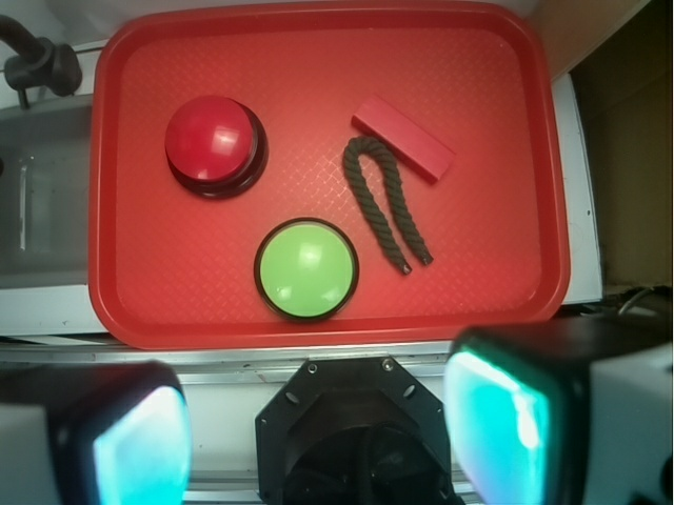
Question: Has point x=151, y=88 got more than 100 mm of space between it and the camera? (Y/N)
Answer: Y.

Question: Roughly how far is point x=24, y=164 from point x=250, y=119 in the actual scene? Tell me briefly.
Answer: Measured point to point, point x=24, y=164 and point x=250, y=119 are 215 mm apart.

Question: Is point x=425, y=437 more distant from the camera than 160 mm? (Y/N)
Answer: Y.

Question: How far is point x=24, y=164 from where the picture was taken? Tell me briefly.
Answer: In camera coordinates, point x=24, y=164 has a depth of 292 mm.

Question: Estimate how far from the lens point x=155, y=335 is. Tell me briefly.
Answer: From the lens, point x=155, y=335 is about 274 mm away.

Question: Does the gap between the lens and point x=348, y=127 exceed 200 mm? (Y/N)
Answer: Y.

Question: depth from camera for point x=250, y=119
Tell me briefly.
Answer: The camera is separated from point x=250, y=119 by 272 mm.

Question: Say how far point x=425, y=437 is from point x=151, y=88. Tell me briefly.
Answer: Measured point to point, point x=425, y=437 and point x=151, y=88 are 370 mm apart.

